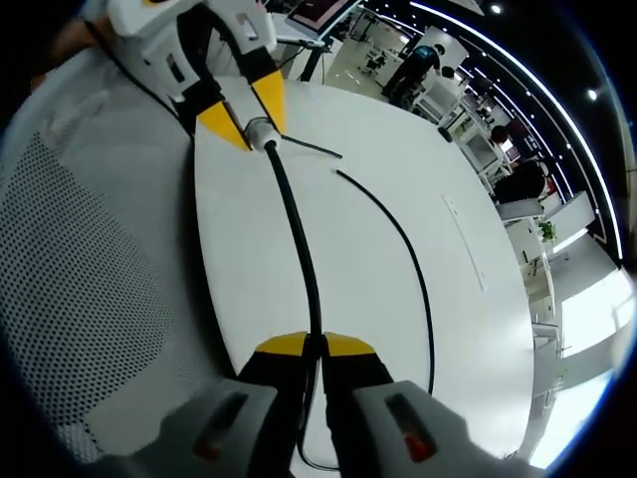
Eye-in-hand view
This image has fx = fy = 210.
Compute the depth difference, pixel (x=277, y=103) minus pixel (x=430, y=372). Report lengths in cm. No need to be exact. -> approx. -15 centimetres
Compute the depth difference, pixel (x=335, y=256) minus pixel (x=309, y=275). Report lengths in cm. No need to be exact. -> approx. 17 centimetres
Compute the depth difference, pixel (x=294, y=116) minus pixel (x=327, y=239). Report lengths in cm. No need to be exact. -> approx. 10 centimetres
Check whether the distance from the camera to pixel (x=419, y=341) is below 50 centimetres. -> yes
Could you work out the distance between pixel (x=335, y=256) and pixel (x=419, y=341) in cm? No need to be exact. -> approx. 19 centimetres
